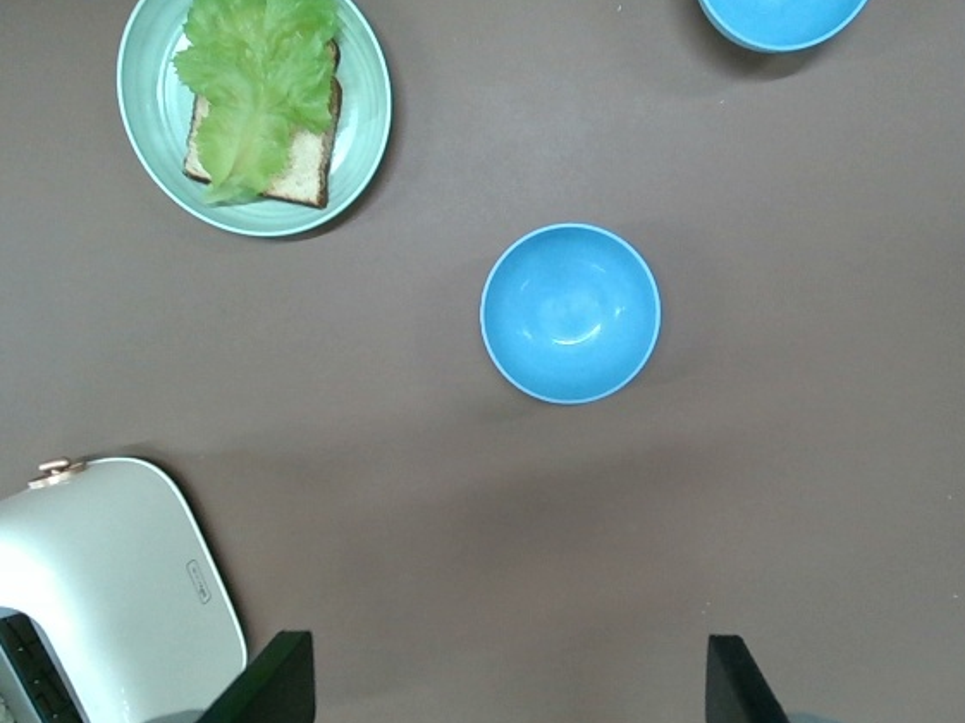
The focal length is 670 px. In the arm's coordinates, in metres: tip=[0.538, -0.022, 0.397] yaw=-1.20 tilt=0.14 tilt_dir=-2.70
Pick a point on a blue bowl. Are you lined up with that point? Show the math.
Blue bowl: pixel (571, 303)
Spot straight below the gripper: (538, 364)
Offset right in the image ≈ 0.029 m
Offset up in the image ≈ 0.046 m
Image right, in the arm's axes = (cos(yaw), sin(yaw)) = (cos(-1.20), sin(-1.20)) = (0.362, -0.932)
Image up, in the arm's axes = (-sin(yaw), cos(yaw)) = (0.932, 0.362)
Move = offset right × image right + offset up × image up = 0.029 × (0.362, -0.932) + 0.046 × (0.932, 0.362) = (0.053, -0.010) m
New position = tip + move = (0.538, -0.022) + (0.053, -0.010) = (0.591, -0.032) m
Length of the move = √(0.053² + (-0.010)²) = 0.054 m
Lined up (within 0.02 m)? 0.054 ≥ 0.02, so no
